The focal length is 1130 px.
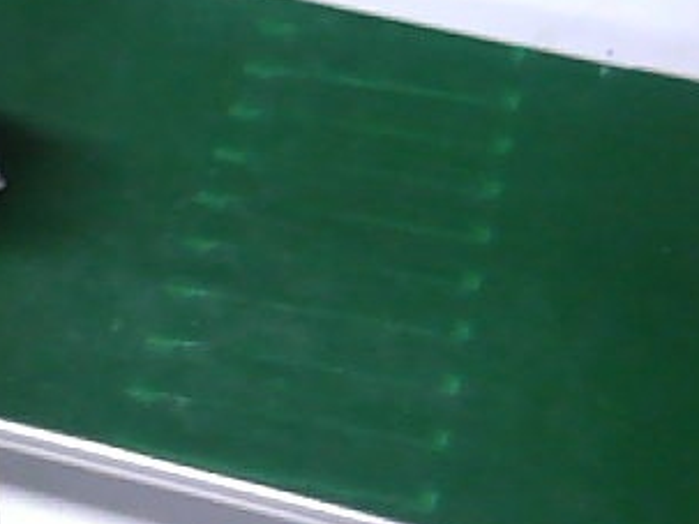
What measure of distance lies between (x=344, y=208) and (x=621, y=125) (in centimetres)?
8.2

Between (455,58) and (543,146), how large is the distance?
0.04 meters

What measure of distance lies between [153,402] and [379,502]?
6.0 centimetres

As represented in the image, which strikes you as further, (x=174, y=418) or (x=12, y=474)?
(x=12, y=474)

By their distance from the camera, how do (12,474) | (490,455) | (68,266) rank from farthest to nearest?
1. (12,474)
2. (68,266)
3. (490,455)

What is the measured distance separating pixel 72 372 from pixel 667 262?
15.6 centimetres

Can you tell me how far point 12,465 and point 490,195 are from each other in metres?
0.15

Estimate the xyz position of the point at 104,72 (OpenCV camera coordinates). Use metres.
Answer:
(-0.070, -0.054, 0.323)

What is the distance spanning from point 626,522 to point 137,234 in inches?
5.59

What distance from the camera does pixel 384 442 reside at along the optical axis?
0.28m

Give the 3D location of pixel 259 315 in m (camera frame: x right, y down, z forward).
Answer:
(-0.023, 0.014, 0.292)

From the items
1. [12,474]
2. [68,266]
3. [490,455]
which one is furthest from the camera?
[12,474]

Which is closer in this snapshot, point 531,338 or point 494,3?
point 531,338

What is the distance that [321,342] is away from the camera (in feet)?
0.95

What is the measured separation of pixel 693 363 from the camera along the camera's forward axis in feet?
0.94

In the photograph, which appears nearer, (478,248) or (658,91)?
(478,248)

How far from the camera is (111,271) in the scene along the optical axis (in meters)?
0.30

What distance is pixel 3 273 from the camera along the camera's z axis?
0.968ft

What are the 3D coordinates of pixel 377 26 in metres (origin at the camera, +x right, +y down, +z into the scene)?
(0.008, -0.069, 0.331)

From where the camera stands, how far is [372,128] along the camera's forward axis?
1.037ft

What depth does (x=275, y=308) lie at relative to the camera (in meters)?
0.29

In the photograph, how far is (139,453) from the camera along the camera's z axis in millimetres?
277

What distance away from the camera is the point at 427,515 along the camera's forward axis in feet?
0.89
